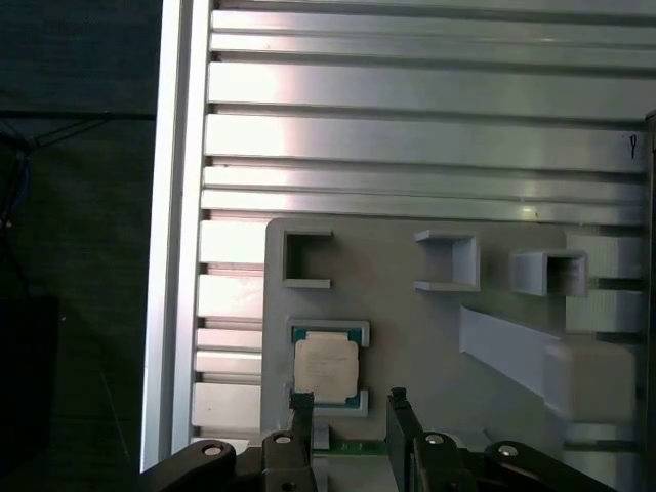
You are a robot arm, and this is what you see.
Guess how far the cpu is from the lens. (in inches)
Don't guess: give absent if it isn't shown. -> 10.9
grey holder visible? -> Yes
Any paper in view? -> No
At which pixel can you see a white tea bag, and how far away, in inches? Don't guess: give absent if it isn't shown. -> absent
